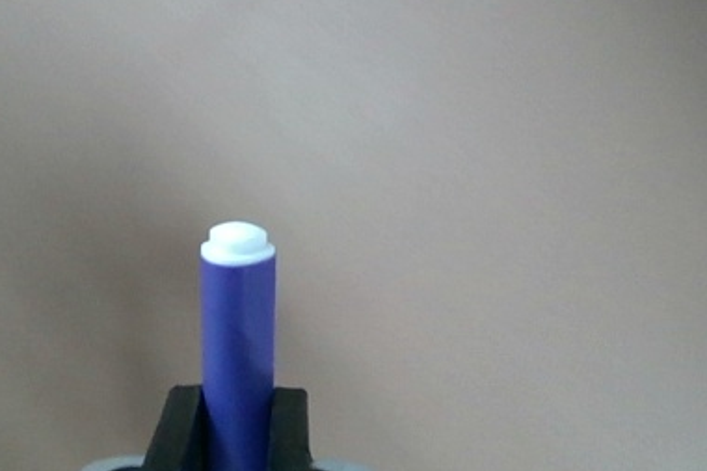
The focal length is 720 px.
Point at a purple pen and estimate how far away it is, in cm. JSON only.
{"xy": [235, 255], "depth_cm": 14.4}
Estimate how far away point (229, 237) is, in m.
0.146
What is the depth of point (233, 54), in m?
0.329
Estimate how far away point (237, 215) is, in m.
0.337
